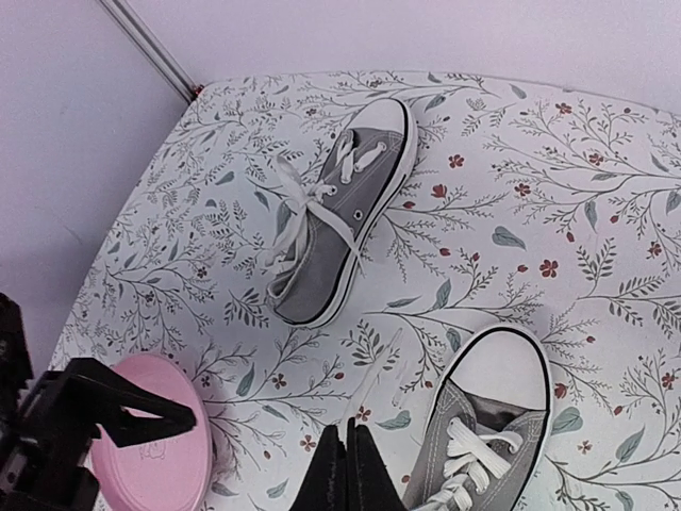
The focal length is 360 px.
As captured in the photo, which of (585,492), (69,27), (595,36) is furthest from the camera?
(69,27)

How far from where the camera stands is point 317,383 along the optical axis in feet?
0.973

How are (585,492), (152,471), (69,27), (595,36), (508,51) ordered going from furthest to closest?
(69,27) → (508,51) → (152,471) → (595,36) → (585,492)

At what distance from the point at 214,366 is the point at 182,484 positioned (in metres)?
0.131

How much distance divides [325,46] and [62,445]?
0.516m

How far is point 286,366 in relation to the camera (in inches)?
12.34

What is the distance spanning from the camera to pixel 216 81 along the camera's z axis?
1.988 ft

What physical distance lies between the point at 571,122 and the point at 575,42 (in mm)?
90

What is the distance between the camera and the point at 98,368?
0.177 meters

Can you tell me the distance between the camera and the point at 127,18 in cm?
47.3

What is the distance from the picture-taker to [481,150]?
1.112 feet

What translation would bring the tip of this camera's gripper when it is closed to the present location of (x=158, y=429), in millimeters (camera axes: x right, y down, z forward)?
(-114, 56, 92)

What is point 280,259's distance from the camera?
0.286 meters

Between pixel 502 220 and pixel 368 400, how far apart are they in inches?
7.58

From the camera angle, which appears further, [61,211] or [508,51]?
[61,211]

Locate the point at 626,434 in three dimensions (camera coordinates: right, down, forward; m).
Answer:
(0.212, 0.135, 0.189)

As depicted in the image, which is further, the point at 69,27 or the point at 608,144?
the point at 69,27

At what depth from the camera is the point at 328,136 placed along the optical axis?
42.4 centimetres

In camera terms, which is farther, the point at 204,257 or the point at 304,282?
the point at 204,257

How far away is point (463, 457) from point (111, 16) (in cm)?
77.4

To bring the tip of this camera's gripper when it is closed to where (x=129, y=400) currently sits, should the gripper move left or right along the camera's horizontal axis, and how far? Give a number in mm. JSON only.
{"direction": "left", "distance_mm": 124}

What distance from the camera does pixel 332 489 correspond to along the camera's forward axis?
63 millimetres

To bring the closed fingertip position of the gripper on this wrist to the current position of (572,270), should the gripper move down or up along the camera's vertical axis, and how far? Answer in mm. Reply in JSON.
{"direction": "up", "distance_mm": 38}

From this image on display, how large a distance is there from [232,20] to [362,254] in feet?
1.353

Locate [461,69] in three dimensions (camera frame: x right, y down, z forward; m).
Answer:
(0.148, -0.227, 0.394)

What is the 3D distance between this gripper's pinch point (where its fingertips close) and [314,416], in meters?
0.211

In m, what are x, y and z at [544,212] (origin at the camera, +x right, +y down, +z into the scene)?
(0.181, -0.037, 0.288)
